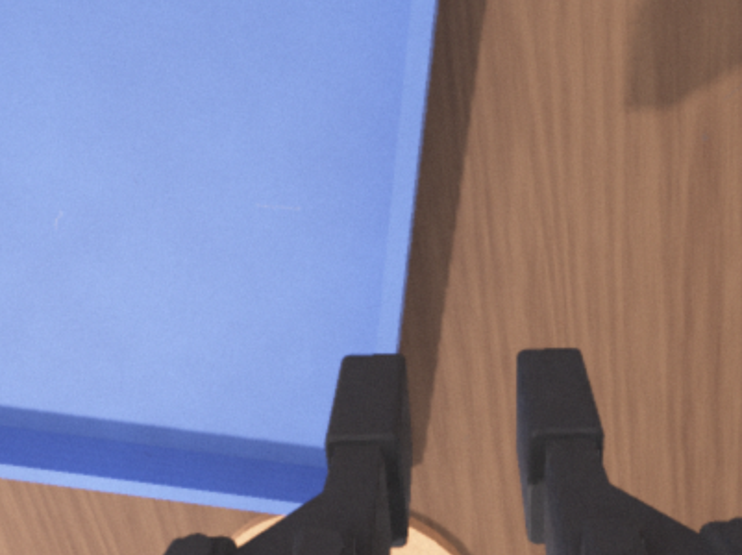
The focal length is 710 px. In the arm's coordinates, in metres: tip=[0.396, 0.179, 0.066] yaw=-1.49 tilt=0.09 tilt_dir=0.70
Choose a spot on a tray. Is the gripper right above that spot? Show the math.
Tray: at (134, 106)
Spot straight below the gripper: (470, 230)
Gap right in the picture ~ -0.081 m
Gap up in the picture ~ 0.036 m
Picture right, in the arm's axes = (cos(yaw), sin(yaw)) = (cos(-1.49), sin(-1.49)) = (0.081, -0.997)
Picture up, in the arm's axes = (-sin(yaw), cos(yaw)) = (0.997, 0.081)
Move = gap right * picture right + gap up * picture up = -0.081 * (0.081, -0.997) + 0.036 * (0.997, 0.081) = (0.029, 0.084) m
Goal = tip + move = (0.396, 0.179) + (0.029, 0.084) = (0.425, 0.263) m
Distance to move = sqrt(0.029**2 + 0.084**2) = 0.089 m
Lined up (within 0.02 m)? 0.089 >= 0.02, so no
